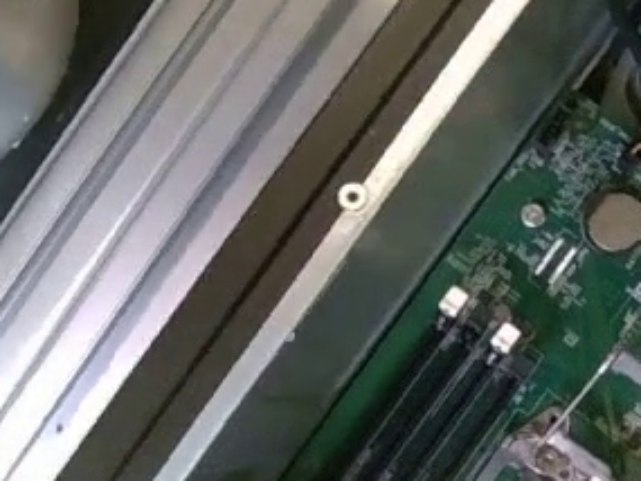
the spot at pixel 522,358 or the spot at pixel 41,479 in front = The spot at pixel 522,358.
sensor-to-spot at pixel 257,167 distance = 346mm.
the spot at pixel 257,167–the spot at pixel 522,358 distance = 131mm.
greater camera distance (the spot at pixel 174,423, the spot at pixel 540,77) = The spot at pixel 540,77.
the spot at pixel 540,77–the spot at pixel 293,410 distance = 125mm.
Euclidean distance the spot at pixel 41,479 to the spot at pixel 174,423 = 216mm.
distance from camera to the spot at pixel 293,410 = 260mm.
